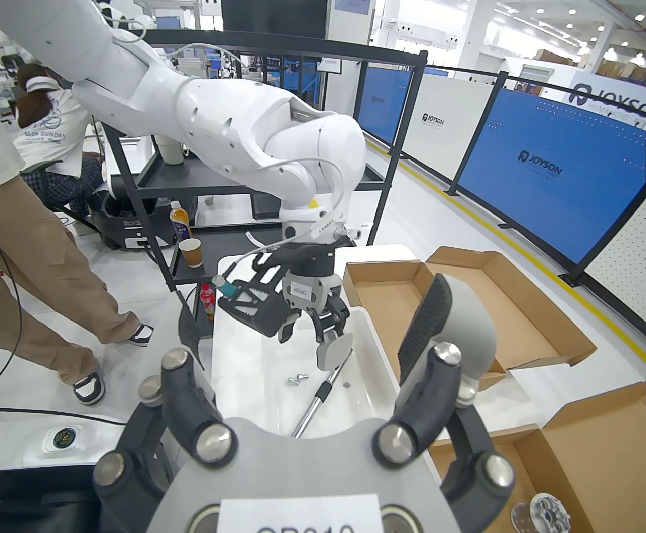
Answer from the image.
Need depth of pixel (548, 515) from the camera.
Close to 26cm.
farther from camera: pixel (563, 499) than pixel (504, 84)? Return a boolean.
false
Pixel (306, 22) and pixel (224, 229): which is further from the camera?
Pixel (306, 22) is further.
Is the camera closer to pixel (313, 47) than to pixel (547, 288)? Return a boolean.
true
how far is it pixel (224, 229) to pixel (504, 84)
Somewhere around 229cm.
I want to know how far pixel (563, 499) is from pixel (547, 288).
It comes to 155cm.
